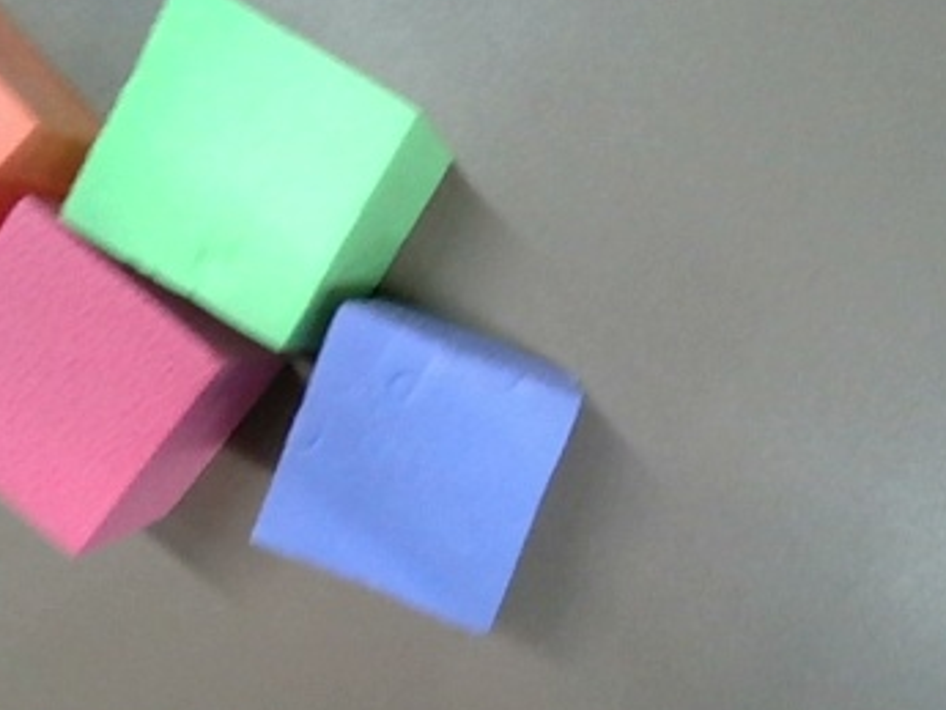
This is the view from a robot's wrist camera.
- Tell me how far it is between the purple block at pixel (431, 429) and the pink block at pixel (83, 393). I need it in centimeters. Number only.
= 8.1
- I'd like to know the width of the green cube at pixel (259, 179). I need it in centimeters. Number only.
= 7.4
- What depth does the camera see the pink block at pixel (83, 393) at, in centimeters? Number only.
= 24.5
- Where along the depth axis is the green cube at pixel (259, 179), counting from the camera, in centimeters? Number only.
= 23.3
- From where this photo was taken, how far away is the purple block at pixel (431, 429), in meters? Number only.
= 0.241
